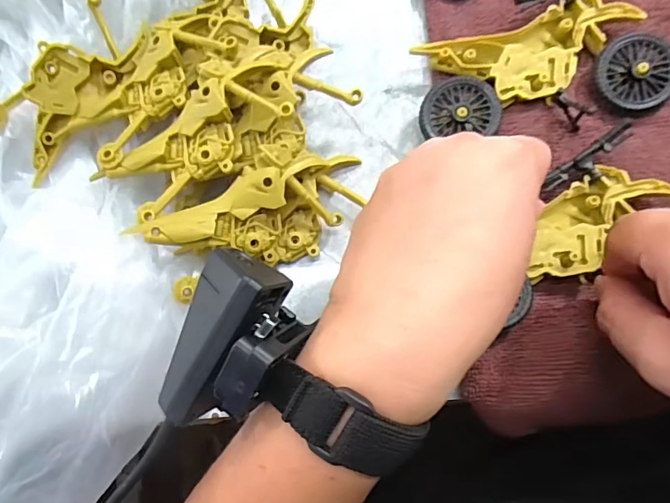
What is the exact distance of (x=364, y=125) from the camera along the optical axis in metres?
0.280

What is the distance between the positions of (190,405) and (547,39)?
25.4 cm

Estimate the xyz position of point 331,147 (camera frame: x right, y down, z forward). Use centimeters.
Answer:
(-0.4, -5.5, 27.7)

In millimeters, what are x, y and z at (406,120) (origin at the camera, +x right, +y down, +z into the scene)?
(35, -68, 283)

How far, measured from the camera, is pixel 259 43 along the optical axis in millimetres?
275

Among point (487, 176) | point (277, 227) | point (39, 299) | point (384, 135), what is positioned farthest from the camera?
point (384, 135)

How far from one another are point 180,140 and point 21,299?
10.9 cm

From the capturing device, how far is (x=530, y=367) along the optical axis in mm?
239

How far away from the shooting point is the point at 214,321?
17.6 cm

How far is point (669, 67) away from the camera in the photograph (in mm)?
277

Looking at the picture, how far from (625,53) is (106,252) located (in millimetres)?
267

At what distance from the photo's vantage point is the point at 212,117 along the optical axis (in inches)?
9.51

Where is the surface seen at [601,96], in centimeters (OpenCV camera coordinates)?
(12.6, -7.3, 27.7)

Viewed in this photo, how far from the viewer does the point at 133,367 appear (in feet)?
0.705

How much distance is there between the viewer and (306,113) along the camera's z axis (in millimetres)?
281

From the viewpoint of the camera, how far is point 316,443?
0.555 feet

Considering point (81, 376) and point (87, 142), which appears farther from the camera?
point (87, 142)

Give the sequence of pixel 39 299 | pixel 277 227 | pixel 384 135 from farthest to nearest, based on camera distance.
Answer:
1. pixel 384 135
2. pixel 277 227
3. pixel 39 299

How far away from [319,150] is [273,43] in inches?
2.48

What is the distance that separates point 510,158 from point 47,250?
0.643ft

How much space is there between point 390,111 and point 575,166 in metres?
0.094

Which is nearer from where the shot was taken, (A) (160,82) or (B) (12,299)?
(B) (12,299)
